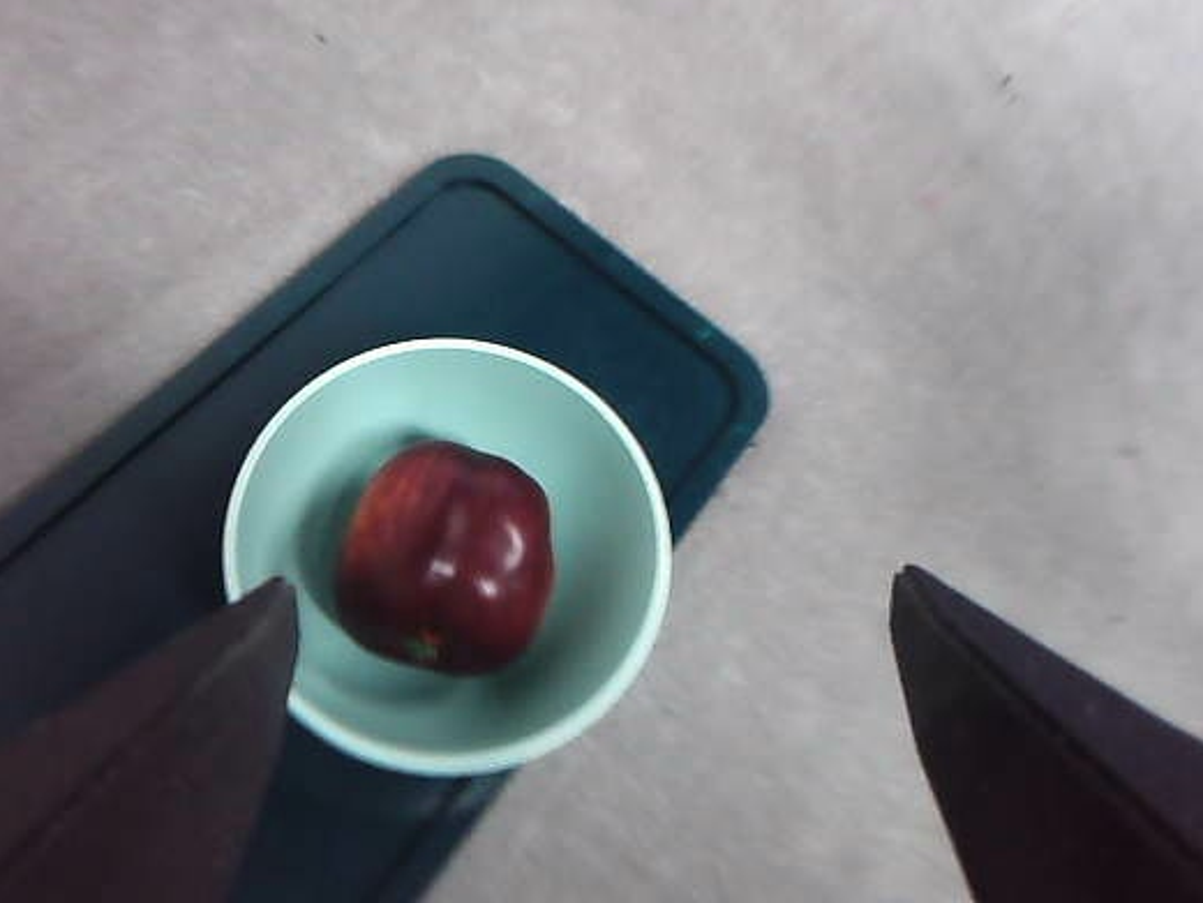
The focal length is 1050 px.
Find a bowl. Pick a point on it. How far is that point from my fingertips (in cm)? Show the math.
Where the fingertips would meet: pixel (607, 602), depth ≈ 12.3 cm
Bowl: pixel (486, 396), depth ≈ 33.0 cm
Ahead = object depth - fingertip depth = 33.0 - 12.3 = 20.7 cm
Right of the fingertips ≈ -3.7 cm
Down from the fingertips ≈ -1.5 cm
Total distance = sqrt(ahead^2 + right^2 + down^2) = sqrt(20.7^2 + (-3.7)^2 + (-1.5)^2) = 21.1 cm
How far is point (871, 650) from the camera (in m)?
0.368
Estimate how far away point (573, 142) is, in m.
0.439
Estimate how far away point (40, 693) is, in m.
0.295
